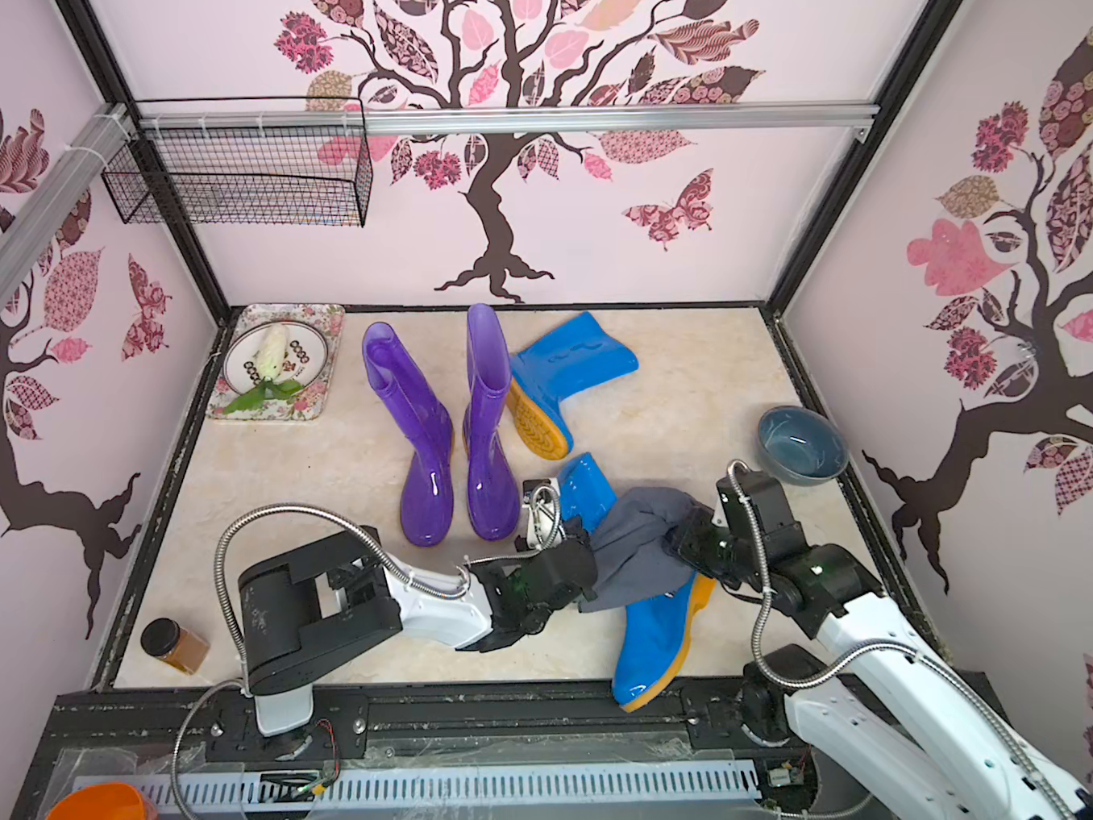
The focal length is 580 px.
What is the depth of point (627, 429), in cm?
105.1
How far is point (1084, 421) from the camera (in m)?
0.650
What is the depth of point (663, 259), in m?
1.204
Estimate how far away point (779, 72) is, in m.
0.915
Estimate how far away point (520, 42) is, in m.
0.871
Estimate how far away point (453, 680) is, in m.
0.790
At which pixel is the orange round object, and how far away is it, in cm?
(103, 801), 64.2 cm
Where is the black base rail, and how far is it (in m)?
(160, 732), 0.755 m
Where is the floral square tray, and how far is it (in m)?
(281, 361), 1.098 m
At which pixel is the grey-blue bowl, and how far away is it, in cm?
(800, 448), 100.4 cm
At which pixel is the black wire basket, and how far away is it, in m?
(298, 179), 0.821 m
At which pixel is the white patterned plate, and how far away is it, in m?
(308, 350), 1.149 m
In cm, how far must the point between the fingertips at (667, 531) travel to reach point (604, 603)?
13.6
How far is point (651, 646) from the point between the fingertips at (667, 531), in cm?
15.3
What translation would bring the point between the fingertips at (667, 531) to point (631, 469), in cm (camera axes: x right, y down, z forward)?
-1.0, -6.0, 15.5
